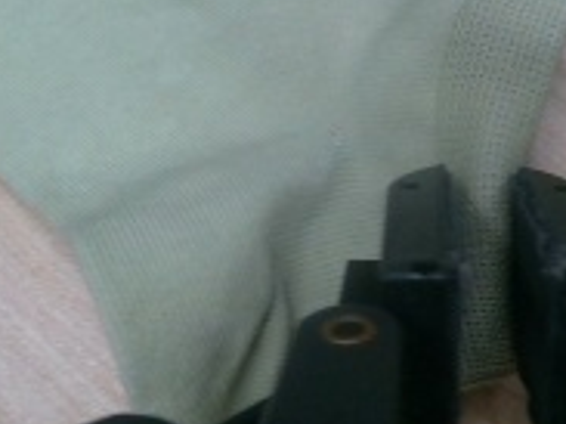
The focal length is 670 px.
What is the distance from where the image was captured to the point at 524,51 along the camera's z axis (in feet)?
0.311

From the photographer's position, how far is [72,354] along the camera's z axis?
0.394 ft

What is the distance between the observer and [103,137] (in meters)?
0.126

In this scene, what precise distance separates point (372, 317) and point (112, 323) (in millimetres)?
44

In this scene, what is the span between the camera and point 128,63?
0.424ft

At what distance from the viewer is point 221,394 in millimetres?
97

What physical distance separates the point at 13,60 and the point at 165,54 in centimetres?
2.7

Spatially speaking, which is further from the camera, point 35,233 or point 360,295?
point 35,233

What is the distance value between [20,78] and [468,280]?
9.0cm

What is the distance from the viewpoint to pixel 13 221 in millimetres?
127

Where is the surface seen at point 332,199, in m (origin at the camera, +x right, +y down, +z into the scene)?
(0.008, -0.002, 0.100)

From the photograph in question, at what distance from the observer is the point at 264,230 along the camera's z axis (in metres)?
0.099

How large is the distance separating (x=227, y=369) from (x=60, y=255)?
44 millimetres

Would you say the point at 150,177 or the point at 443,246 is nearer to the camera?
the point at 443,246

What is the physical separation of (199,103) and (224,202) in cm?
3.1

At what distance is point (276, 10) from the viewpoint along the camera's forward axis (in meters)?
0.128

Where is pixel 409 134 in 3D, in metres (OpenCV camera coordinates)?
(0.019, -0.012, 0.099)

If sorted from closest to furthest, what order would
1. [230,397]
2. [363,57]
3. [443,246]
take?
[443,246] → [230,397] → [363,57]

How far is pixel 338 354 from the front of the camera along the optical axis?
0.067 m

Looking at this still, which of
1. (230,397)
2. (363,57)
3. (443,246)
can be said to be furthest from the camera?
(363,57)

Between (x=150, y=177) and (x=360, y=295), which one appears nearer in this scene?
(x=360, y=295)

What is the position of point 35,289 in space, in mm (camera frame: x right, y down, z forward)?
(-41, 13, 124)

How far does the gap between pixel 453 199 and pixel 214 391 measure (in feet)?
0.140
